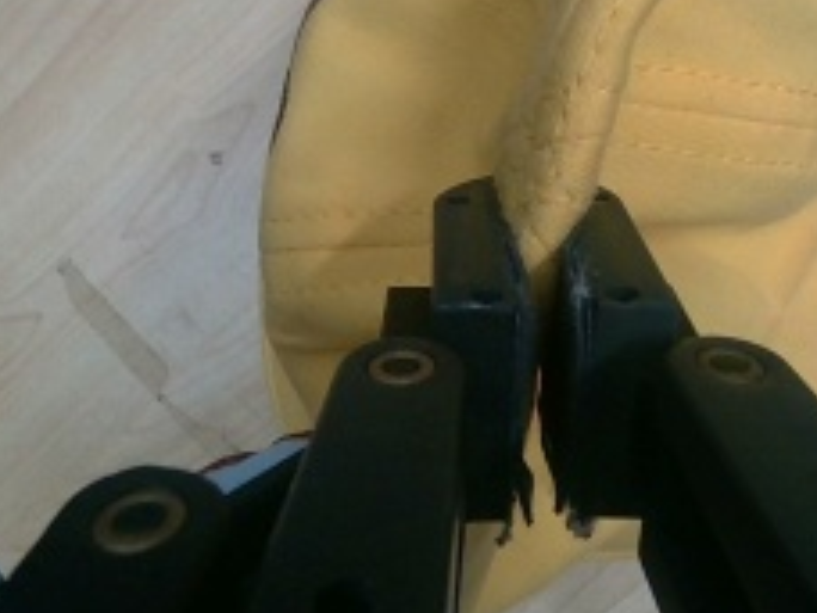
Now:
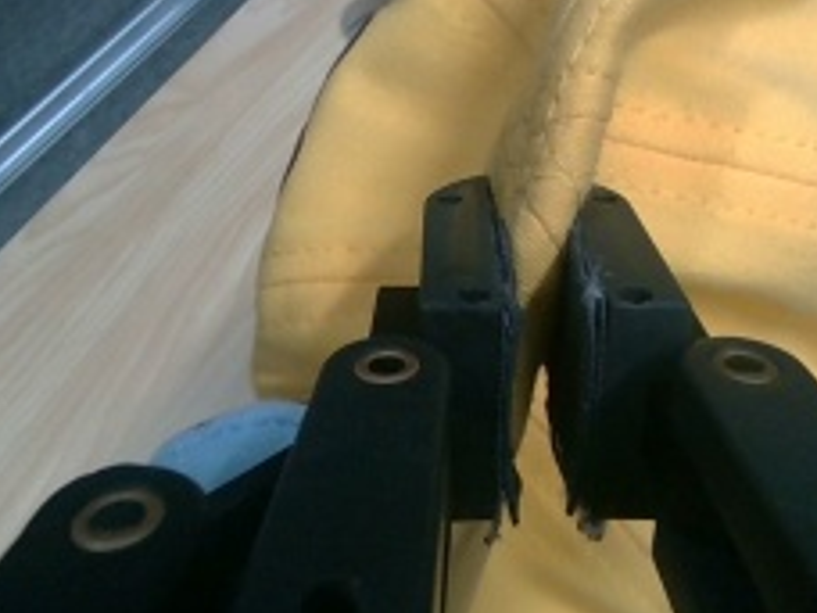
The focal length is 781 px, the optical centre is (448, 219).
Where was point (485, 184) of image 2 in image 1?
moved
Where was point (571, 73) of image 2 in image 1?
moved
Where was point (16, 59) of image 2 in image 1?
out of view
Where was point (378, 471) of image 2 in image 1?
on the gripper
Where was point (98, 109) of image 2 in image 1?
out of view
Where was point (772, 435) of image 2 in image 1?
on the gripper
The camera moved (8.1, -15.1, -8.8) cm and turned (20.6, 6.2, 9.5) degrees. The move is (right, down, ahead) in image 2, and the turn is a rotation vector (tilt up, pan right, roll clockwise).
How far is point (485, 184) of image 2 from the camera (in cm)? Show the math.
Same point in image 1: it moved, so can't triangulate
Estimated depth: about 11.3 cm
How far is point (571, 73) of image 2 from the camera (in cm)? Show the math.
Same point in image 1: it moved, so can't triangulate
Estimated depth: about 9.5 cm
